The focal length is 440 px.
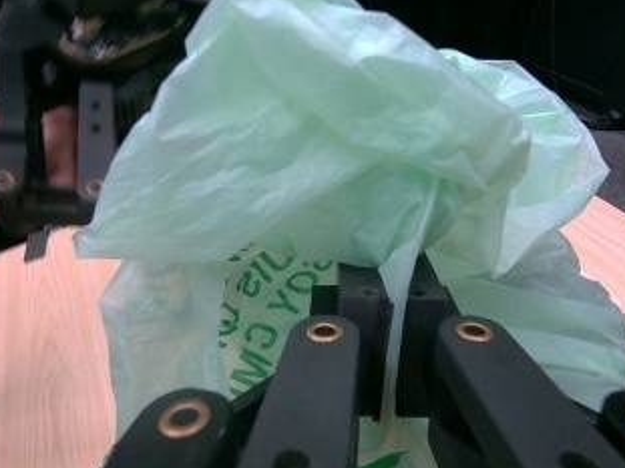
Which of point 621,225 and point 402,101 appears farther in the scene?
point 621,225

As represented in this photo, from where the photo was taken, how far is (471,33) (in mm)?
1541

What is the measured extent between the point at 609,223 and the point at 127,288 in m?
0.448

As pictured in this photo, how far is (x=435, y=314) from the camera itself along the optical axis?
7.8 centimetres

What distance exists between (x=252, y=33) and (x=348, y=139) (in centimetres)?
2.5

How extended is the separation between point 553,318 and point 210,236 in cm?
8.6

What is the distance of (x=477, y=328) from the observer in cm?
7.1

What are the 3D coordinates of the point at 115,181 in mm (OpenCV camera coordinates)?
(-38, -10, 87)

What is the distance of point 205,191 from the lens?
87 mm

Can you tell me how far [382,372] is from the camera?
80 millimetres

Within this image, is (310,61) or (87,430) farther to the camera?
(87,430)

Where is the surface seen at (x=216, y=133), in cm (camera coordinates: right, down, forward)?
(-1.8, -1.9, 8.4)

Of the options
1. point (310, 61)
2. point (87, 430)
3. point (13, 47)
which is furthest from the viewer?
point (87, 430)

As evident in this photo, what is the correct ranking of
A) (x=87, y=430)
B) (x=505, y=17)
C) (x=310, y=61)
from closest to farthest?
(x=310, y=61)
(x=87, y=430)
(x=505, y=17)

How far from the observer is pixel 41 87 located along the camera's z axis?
0.523ft

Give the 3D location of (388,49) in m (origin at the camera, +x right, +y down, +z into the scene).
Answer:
(0.014, -0.034, 0.078)

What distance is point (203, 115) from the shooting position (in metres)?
0.083

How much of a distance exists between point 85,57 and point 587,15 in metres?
1.659

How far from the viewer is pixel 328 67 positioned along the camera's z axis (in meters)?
0.078

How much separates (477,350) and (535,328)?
0.170ft

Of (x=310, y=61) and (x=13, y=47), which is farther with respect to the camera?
(x=13, y=47)

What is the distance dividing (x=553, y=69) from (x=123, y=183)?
182.3 cm

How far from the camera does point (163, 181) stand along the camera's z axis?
86 millimetres
